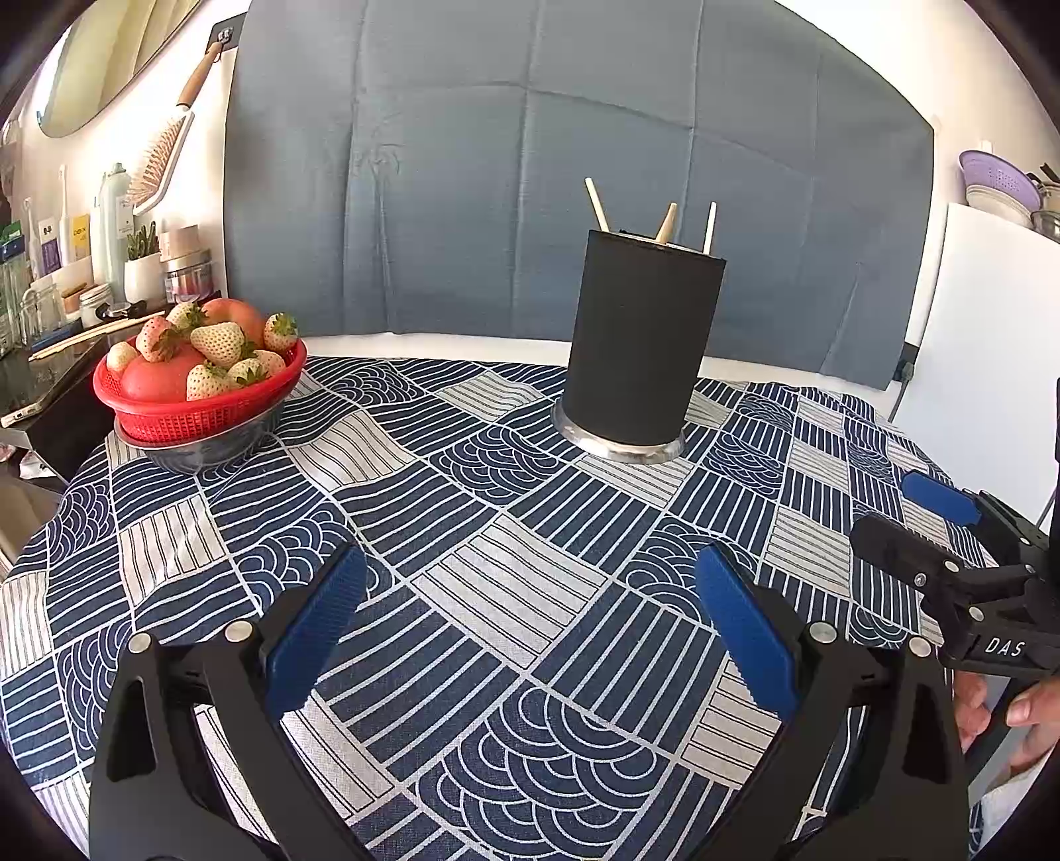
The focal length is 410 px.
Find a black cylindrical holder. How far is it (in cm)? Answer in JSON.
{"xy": [649, 300], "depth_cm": 24.9}
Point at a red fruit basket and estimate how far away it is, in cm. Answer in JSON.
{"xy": [189, 420], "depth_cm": 17.4}
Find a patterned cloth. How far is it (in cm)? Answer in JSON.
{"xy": [531, 685], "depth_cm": 14.8}
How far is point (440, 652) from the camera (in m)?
0.16
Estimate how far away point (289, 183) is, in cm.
35.2
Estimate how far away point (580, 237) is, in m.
0.43
